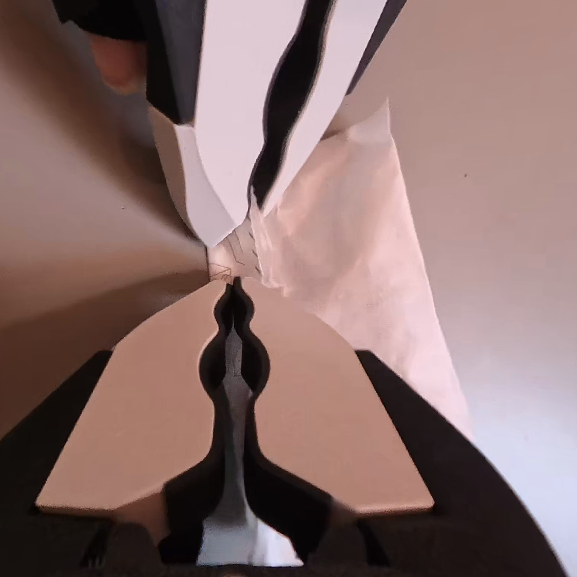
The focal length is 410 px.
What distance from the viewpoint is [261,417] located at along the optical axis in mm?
78

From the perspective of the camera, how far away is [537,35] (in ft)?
0.576

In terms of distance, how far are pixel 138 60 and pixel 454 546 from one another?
111 millimetres

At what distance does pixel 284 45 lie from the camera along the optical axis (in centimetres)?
9.5

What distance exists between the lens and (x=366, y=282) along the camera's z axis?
132 mm

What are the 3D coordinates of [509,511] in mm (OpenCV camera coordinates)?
(33, 35, 66)

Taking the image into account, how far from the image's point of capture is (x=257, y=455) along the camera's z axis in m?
0.070

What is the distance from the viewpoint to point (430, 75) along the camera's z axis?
0.166m

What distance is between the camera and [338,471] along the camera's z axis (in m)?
0.069

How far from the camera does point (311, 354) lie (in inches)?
3.77

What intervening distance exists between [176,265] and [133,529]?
0.099 meters

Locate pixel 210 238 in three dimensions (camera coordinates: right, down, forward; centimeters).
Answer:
(-2.7, -1.5, 13.3)

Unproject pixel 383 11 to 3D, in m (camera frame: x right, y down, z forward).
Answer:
(0.023, -0.071, 0.116)

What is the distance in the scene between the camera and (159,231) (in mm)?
142
